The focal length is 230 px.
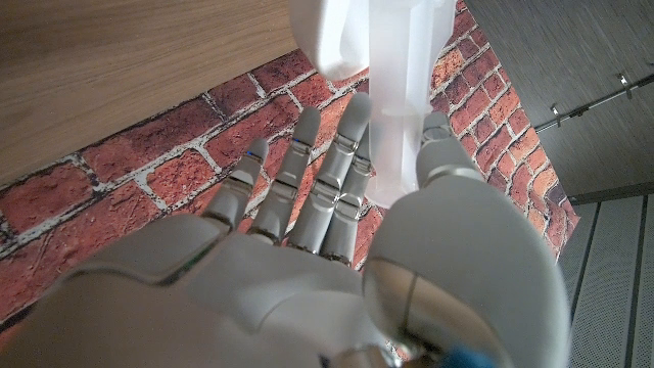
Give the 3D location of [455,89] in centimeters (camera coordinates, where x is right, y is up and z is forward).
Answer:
(36.9, 28.2, 67.6)

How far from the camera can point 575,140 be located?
149.4 cm

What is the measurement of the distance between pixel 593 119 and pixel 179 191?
2154 mm

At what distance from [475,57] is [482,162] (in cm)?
33.0

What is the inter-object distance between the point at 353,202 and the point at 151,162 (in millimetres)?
364

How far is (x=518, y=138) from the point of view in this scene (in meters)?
0.744

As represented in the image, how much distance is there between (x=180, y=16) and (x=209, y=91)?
0.495ft

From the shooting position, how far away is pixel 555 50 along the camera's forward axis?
133.7 cm

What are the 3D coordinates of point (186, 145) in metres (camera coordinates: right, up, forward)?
(-0.239, 0.071, 0.375)

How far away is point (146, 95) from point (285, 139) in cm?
21.1

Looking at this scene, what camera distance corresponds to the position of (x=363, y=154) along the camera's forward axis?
134mm

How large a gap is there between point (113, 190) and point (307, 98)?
346 millimetres

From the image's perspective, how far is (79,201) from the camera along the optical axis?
1.006ft

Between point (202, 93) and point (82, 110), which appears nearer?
point (82, 110)

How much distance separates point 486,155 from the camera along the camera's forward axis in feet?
2.228

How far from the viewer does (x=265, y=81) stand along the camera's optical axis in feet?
1.461

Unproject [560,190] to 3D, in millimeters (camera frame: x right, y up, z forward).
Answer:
(790, 4, 783)

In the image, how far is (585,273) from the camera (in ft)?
4.110

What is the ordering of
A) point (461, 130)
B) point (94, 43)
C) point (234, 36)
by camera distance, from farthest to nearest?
point (461, 130) → point (234, 36) → point (94, 43)

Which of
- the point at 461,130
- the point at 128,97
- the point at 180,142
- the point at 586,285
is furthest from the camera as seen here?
the point at 586,285

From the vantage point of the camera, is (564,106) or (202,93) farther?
(564,106)

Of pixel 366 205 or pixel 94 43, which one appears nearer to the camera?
pixel 94 43

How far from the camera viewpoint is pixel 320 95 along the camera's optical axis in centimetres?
48.2
